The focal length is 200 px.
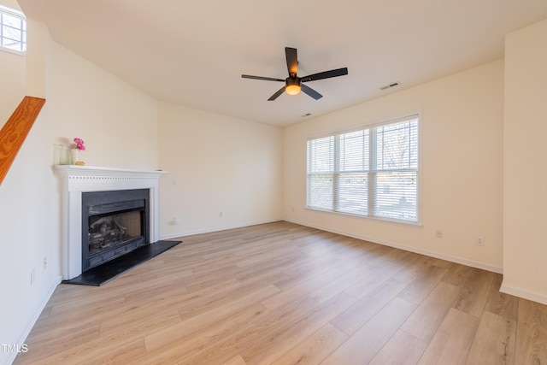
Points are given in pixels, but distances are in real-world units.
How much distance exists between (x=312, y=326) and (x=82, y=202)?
2931 mm

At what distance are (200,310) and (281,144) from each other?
464 centimetres

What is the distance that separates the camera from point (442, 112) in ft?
9.78

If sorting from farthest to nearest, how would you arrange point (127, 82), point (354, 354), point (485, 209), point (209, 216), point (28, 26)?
point (209, 216)
point (127, 82)
point (485, 209)
point (28, 26)
point (354, 354)

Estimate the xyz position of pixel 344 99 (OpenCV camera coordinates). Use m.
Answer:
(1.33, -1.54, 3.77)

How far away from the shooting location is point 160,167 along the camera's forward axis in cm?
391

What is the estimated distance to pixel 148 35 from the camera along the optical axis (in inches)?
83.9

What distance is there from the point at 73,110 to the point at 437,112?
16.1 ft

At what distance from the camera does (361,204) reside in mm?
4020

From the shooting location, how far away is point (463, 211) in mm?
2828

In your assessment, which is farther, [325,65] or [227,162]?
[227,162]

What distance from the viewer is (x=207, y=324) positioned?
1.64m

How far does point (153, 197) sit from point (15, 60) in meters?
2.48

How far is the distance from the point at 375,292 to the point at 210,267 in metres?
2.00

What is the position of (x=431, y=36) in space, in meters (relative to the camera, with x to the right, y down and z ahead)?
(1.65, -1.53, 2.12)

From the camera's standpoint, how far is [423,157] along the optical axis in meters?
3.17

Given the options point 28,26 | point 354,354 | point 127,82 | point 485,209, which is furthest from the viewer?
point 127,82

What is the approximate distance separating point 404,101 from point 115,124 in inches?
181

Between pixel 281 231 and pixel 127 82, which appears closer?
pixel 127 82

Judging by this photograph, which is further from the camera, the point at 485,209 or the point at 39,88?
the point at 485,209

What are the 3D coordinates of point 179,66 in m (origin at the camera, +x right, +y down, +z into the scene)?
(-1.26, -1.54, 2.69)

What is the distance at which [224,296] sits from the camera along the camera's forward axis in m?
2.04

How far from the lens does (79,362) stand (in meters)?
1.29
